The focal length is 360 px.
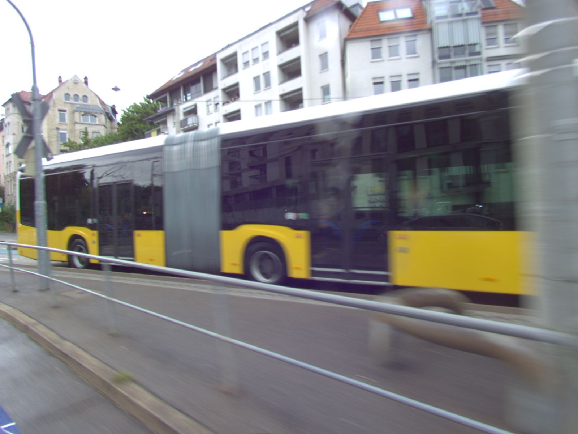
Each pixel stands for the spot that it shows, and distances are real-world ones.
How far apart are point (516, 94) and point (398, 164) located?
4.89 metres

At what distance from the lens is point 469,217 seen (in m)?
5.34

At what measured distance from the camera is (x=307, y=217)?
630 cm

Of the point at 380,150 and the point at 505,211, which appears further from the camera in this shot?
the point at 380,150

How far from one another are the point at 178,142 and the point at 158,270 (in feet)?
11.4

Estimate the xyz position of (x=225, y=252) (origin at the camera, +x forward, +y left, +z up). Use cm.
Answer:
(715, 128, -70)

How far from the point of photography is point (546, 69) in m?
2.91

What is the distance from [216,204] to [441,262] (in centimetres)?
422

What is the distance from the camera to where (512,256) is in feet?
16.6

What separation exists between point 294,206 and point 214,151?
2150 millimetres

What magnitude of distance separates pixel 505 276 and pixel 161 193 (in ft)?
21.6

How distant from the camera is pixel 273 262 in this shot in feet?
22.3

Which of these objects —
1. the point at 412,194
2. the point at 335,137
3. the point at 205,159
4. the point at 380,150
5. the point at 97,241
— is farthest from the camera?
the point at 97,241

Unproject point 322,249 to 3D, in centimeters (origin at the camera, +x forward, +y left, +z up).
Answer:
(627, -56, -53)

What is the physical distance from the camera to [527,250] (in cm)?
498

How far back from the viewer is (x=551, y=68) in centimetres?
283

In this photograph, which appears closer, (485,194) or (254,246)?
(485,194)

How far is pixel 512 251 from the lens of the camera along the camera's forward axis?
199 inches

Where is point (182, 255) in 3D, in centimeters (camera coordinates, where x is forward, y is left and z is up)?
(775, 234, -81)

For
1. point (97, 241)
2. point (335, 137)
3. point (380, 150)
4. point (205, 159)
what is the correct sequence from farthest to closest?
point (97, 241) → point (205, 159) → point (335, 137) → point (380, 150)

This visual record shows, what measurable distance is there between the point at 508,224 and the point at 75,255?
33.1ft

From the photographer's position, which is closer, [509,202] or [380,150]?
[509,202]

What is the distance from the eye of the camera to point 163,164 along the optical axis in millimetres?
7923
